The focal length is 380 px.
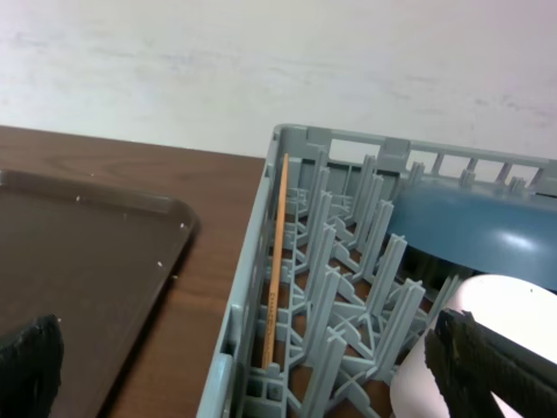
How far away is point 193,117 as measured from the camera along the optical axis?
590 mm

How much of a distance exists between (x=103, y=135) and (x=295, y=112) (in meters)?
0.320

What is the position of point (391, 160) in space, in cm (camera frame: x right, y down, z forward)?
(13.8, -6.0, 48.2)

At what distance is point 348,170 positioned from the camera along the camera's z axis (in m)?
0.492

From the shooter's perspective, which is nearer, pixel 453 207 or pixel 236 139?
pixel 453 207

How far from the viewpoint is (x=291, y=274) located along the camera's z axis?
35.6 centimetres

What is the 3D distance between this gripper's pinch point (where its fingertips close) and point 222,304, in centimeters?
24.5

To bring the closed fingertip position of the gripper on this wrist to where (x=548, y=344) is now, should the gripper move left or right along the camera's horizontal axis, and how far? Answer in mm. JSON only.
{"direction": "right", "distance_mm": 124}

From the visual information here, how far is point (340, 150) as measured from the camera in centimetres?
49.2

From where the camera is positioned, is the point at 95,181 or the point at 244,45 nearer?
the point at 95,181

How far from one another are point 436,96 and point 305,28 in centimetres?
21.5

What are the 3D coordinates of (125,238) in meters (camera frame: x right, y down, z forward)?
(-0.162, 0.032, 0.386)

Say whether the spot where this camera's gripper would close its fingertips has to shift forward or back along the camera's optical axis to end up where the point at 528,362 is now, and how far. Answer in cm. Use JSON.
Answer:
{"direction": "back", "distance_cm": 2.3}

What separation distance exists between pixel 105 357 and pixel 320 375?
16.0 cm

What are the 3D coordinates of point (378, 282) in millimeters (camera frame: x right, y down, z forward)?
(79, 59, 312)

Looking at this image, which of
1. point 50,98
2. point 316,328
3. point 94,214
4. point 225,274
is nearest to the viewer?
point 316,328

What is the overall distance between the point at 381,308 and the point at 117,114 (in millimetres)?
497

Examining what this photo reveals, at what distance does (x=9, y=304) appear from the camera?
28.8 cm

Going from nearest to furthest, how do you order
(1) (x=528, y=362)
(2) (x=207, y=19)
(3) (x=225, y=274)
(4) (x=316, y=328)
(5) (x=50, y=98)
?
1. (1) (x=528, y=362)
2. (4) (x=316, y=328)
3. (3) (x=225, y=274)
4. (2) (x=207, y=19)
5. (5) (x=50, y=98)

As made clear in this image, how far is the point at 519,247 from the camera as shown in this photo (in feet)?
0.881

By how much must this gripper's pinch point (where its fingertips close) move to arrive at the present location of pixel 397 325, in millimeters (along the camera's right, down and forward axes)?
(89, 44, 168)

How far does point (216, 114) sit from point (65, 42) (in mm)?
253

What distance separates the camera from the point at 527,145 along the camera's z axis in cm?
60.3

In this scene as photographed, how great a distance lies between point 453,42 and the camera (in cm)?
53.7

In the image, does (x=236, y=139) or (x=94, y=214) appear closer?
(x=94, y=214)

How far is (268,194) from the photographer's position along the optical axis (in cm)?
31.1

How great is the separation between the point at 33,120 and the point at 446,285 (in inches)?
25.61
